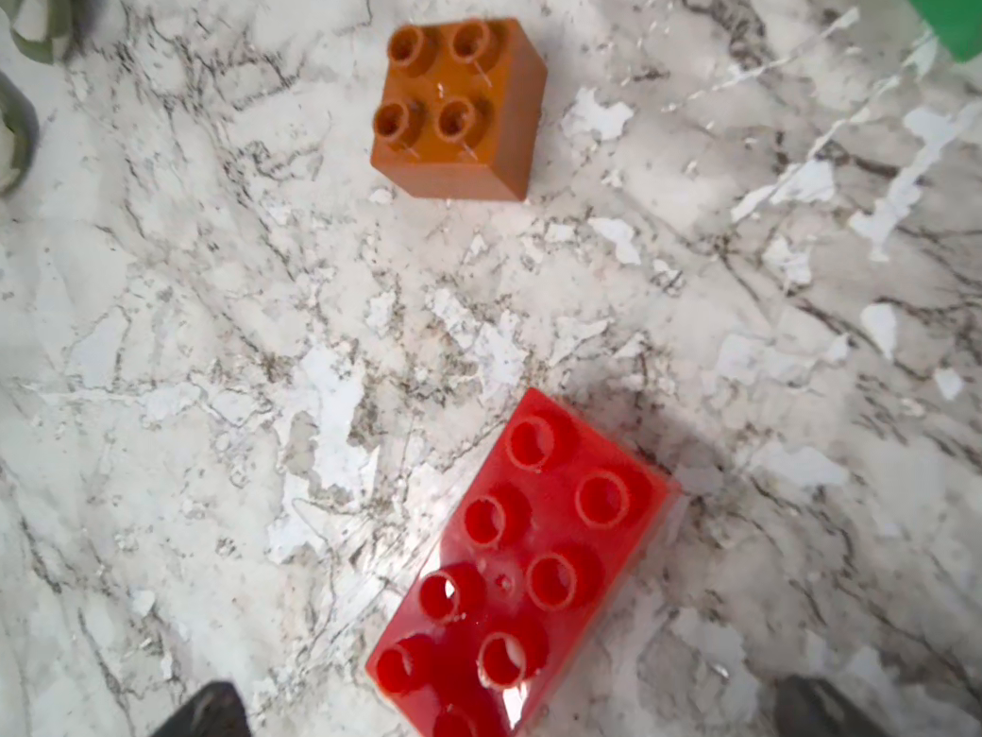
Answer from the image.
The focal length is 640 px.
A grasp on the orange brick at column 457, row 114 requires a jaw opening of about 3.6 centimeters.
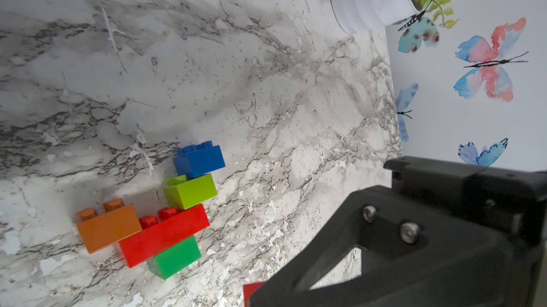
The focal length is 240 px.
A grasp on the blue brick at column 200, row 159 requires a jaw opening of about 2.6 centimeters.
